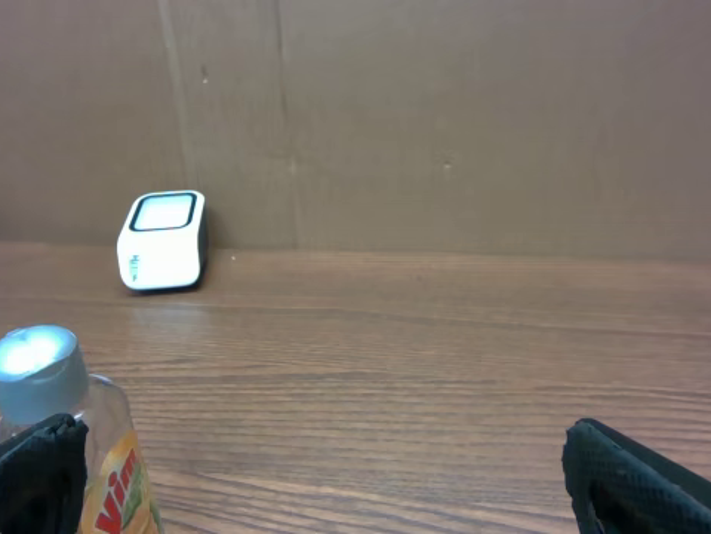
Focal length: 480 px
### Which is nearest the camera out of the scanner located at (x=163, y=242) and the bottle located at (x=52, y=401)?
the bottle

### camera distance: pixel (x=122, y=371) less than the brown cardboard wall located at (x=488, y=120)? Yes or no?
yes

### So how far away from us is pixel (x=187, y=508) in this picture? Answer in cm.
29 centimetres

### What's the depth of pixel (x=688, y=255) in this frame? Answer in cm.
59 centimetres

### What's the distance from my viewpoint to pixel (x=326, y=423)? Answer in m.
0.36 metres

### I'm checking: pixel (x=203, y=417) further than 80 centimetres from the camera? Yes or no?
no

